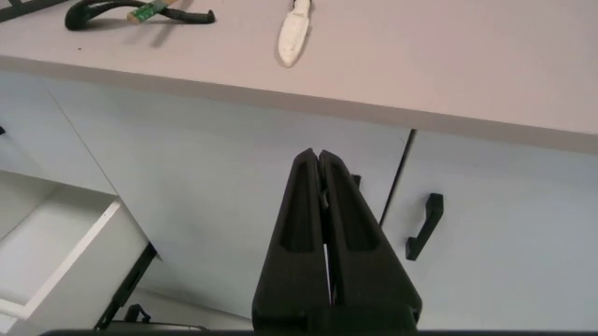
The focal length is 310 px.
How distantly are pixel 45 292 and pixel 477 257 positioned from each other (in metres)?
0.566

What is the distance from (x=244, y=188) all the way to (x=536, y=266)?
1.089ft

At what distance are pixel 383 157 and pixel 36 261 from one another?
70.7 centimetres

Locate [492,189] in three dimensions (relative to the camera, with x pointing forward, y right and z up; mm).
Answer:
(272, 176, -21)

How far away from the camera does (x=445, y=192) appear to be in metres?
0.281

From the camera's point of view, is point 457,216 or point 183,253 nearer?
point 457,216

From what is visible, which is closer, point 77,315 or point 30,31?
point 30,31

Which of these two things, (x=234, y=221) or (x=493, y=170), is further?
(x=234, y=221)

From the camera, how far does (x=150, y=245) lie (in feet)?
1.891

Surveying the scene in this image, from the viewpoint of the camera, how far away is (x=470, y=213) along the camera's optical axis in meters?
0.294

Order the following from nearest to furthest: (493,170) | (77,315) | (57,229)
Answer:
(493,170), (77,315), (57,229)

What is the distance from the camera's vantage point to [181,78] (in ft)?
0.964

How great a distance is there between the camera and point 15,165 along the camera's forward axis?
459 millimetres

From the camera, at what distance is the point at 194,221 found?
1.402 ft

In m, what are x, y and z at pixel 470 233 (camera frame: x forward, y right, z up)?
(0.311, 0.178, -0.070)

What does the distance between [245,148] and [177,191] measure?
5.13 inches

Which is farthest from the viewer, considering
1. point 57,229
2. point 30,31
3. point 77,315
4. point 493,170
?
point 57,229

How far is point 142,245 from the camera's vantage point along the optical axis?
0.558 metres

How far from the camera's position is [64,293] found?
17.06 inches

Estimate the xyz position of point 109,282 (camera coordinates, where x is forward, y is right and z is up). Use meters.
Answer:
(0.511, -0.326, -0.200)

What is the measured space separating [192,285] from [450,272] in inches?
21.23

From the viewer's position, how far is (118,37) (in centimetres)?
35.1

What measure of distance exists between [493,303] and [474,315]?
49mm
